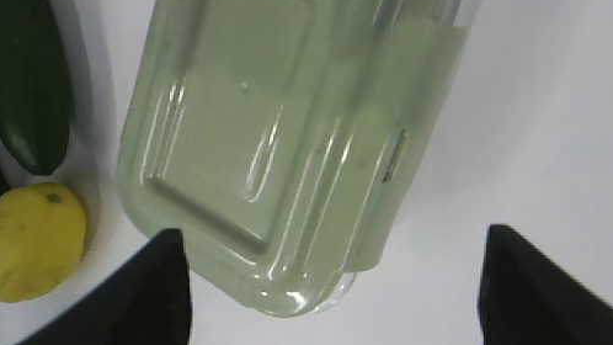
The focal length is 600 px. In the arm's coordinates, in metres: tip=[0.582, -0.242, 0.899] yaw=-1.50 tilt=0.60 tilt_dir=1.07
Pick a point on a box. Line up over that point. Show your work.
Box: at (291, 84)
Spot straight below the gripper: (480, 178)
Gap right in the picture ≈ -0.044 m
Gap up in the picture ≈ 0.035 m
Picture right, in the arm's axes = (cos(yaw), sin(yaw)) = (cos(-1.50), sin(-1.50)) = (0.071, -0.997)
Picture up, in the arm's axes = (-sin(yaw), cos(yaw)) = (0.997, 0.071)
Move = gap right × picture right + gap up × picture up = -0.044 × (0.071, -0.997) + 0.035 × (0.997, 0.071) = (0.032, 0.046) m
Goal = tip + move = (0.582, -0.242) + (0.032, 0.046) = (0.614, -0.196) m
Distance to move = √(0.032² + 0.046²) = 0.056 m
Lined up already (within 0.02 m)? 0.056 ≥ 0.02, so no
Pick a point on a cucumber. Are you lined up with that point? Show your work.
Cucumber: at (8, 53)
Spot straight below the gripper: (480, 178)
Gap right in the picture ≈ -0.217 m
Gap up in the picture ≈ 0.047 m
Picture right, in the arm's axes = (cos(yaw), sin(yaw)) = (cos(-1.50), sin(-1.50)) = (0.071, -0.997)
Picture up, in the arm's axes = (-sin(yaw), cos(yaw)) = (0.997, 0.071)
Move = gap right × picture right + gap up × picture up = -0.217 × (0.071, -0.997) + 0.047 × (0.997, 0.071) = (0.031, 0.220) m
Goal = tip + move = (0.582, -0.242) + (0.031, 0.220) = (0.613, -0.022) m
Distance to move = √(0.031² + 0.220²) = 0.222 m
Lined up (within 0.02 m)? 0.222 ≥ 0.02, so no
